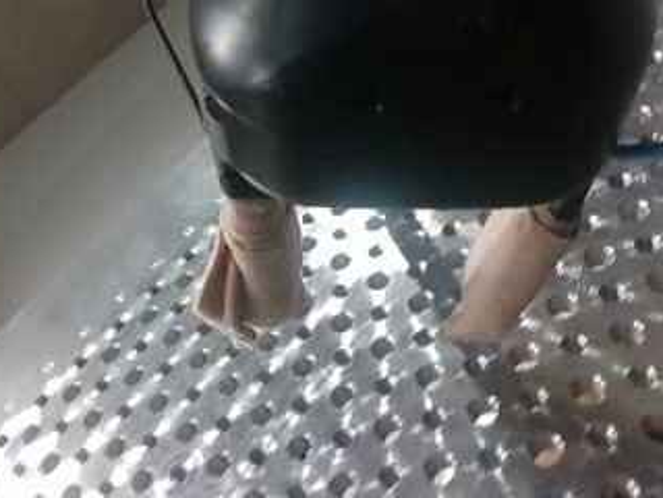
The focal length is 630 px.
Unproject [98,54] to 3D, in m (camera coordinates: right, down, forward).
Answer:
(-0.839, -0.697, 2.329)

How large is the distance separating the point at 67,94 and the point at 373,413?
2.349 m

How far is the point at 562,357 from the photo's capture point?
173 mm

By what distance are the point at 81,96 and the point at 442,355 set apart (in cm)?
225.0

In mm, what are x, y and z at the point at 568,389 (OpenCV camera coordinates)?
(64, 38, 167)

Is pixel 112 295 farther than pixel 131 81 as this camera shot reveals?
No

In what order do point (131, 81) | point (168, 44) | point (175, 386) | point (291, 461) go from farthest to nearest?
1. point (131, 81)
2. point (168, 44)
3. point (175, 386)
4. point (291, 461)

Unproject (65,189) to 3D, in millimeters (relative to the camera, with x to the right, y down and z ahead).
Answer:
(-749, -165, 1809)

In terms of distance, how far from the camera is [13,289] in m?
1.576

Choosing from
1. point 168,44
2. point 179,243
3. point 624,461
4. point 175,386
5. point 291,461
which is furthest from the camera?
point 168,44

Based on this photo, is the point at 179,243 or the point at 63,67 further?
the point at 63,67

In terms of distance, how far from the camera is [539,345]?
0.178 m

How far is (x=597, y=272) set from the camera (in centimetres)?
18.6

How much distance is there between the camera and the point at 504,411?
6.69 inches

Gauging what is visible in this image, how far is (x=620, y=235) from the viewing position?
7.51 inches

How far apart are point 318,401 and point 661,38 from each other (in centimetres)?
18.8

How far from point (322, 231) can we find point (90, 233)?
1486mm

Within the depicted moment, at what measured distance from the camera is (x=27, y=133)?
2177mm

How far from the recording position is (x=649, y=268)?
18.0 cm

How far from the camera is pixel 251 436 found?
199 millimetres

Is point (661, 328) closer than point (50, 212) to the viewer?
Yes

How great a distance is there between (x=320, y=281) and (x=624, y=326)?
10.4 cm

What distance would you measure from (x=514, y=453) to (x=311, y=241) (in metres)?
0.116
